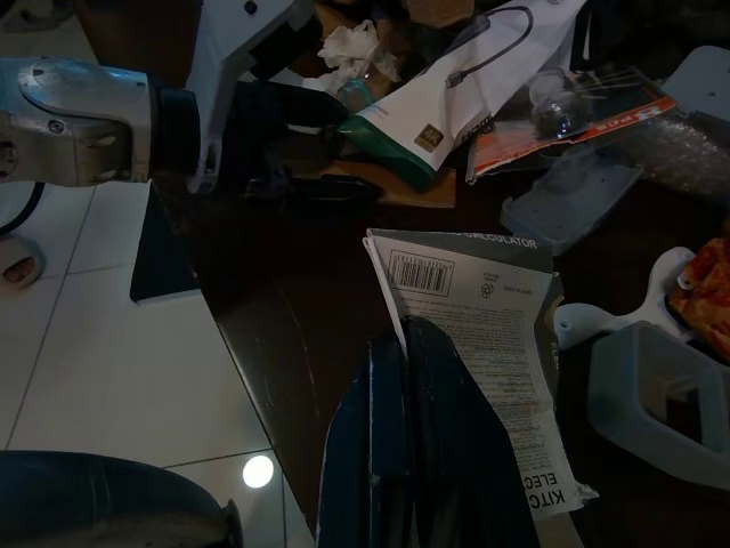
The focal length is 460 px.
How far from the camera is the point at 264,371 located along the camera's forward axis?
244 millimetres

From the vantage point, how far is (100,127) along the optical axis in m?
0.211

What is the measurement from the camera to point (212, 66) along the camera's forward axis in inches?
7.62

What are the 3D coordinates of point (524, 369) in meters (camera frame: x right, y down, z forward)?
(0.047, 0.030, 0.135)

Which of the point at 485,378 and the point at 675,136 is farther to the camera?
the point at 675,136

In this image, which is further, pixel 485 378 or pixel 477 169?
pixel 477 169

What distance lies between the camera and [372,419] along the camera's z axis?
2.89 inches

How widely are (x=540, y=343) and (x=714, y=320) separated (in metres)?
0.149

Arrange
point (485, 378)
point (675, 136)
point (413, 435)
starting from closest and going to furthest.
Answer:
1. point (413, 435)
2. point (485, 378)
3. point (675, 136)

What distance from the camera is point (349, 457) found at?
0.070 metres

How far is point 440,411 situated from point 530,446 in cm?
6.5

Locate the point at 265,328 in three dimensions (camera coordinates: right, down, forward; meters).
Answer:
(-0.057, 0.034, 0.266)

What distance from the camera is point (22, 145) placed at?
20.1 cm

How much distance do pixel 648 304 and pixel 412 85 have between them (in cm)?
19.4

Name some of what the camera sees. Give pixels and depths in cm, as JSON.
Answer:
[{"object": "barcode", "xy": [421, 274], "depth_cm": 12.6}]

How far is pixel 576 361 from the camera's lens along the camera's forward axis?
0.804 feet

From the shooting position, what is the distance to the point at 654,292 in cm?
26.4

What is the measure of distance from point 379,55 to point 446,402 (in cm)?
35.1
